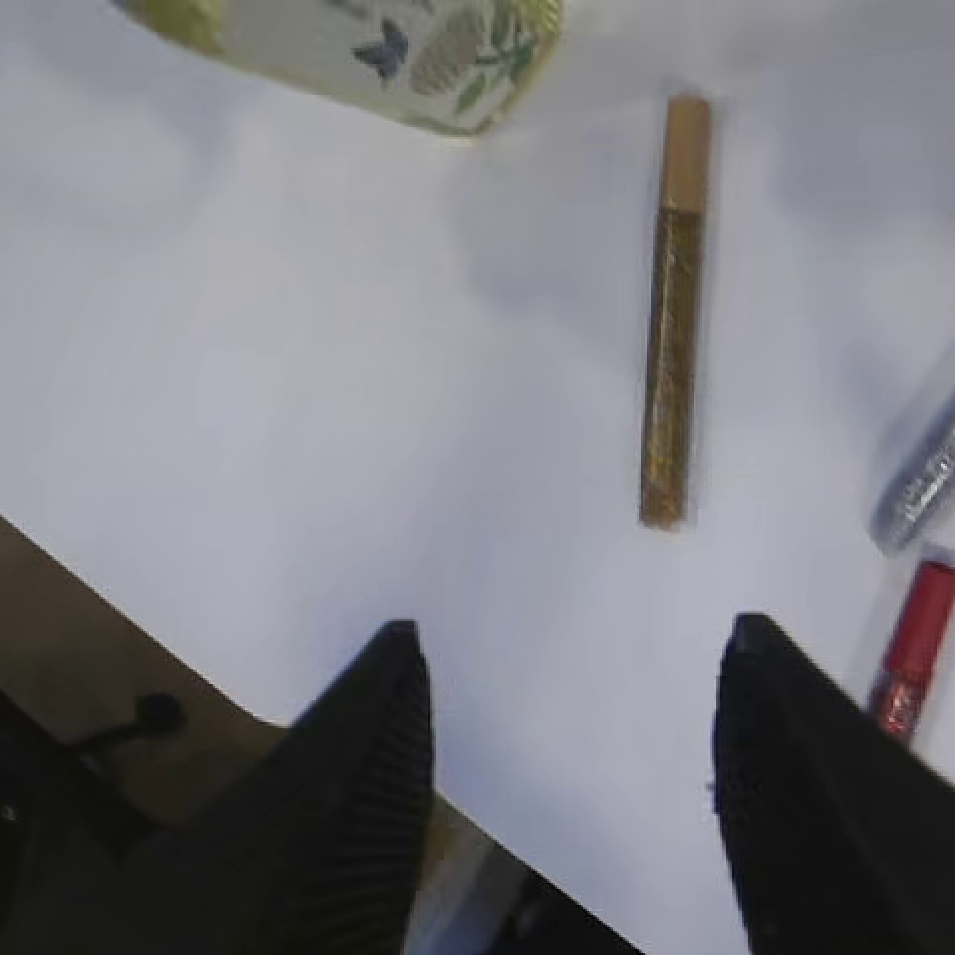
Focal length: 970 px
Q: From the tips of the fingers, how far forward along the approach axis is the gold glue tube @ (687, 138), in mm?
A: Looks like 203 mm.
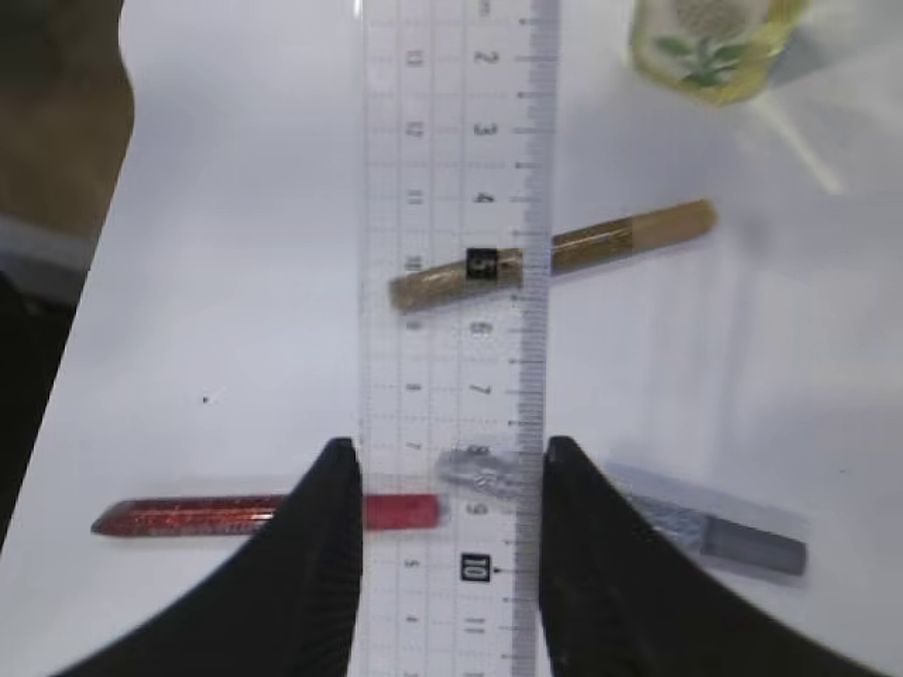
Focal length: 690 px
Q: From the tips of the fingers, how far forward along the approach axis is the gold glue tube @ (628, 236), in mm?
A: Looks like 157 mm.
